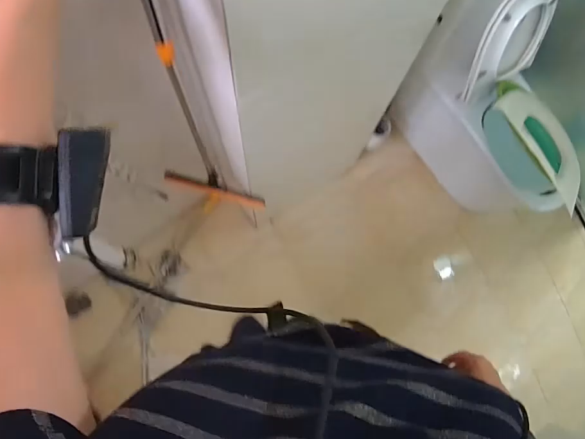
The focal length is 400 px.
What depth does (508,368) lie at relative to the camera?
4.538 ft

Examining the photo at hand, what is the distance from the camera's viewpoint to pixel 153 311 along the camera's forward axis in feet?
4.449

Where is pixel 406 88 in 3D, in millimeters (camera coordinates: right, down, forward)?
(386, -449, 1253)

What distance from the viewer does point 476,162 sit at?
4.018 ft

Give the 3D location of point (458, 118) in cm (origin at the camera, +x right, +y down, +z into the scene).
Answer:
(52.5, -33.1, 115.1)

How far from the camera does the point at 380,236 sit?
136.2 cm

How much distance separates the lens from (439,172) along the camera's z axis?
144.3cm

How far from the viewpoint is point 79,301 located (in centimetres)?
125.3

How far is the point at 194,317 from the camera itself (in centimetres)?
139.5

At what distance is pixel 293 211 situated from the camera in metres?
1.404

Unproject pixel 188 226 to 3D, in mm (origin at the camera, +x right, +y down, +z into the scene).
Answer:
(-366, 21, 1366)

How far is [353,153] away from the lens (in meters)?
1.411
